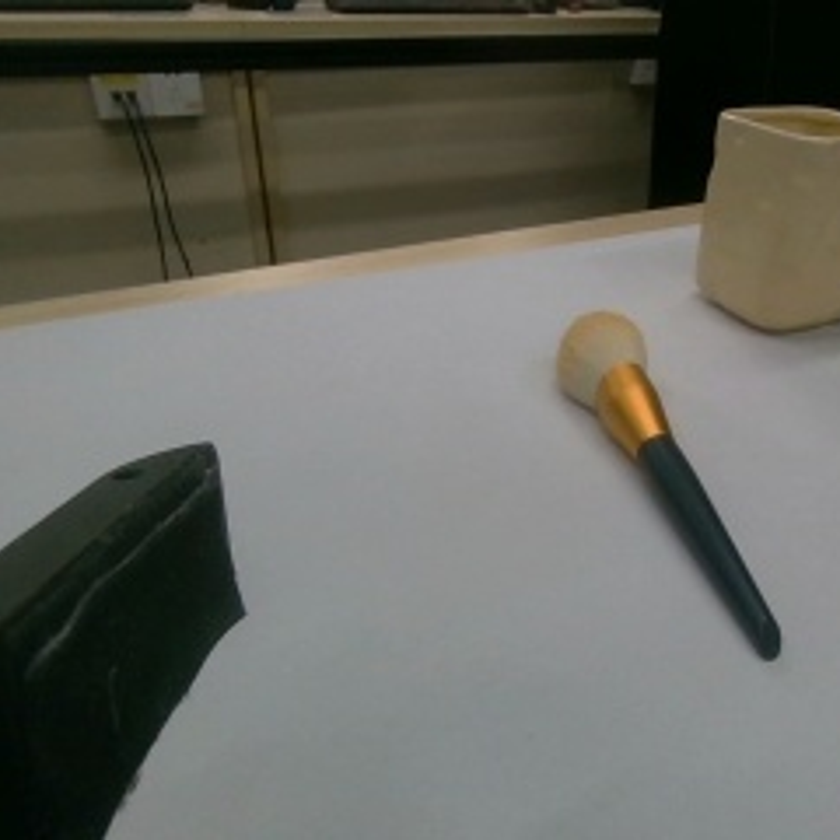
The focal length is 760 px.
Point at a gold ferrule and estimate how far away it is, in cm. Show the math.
Location: (631, 411)
Endpoints: (603, 424), (657, 392)
Span in pixels = sqrt((657 - 603)^2 + (424 - 392)^2) = 63 px
Physical span: about 2.6 cm
Depth = focal length * physical span / span in pixels = 760 * 2.6 / 63 = 31.4 cm
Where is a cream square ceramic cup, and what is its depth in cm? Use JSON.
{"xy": [810, 162], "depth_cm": 37.7}
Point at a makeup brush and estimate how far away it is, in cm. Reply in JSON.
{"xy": [603, 358], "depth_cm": 33.7}
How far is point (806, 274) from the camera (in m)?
0.408
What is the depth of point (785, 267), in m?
0.407
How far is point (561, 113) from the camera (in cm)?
173.5
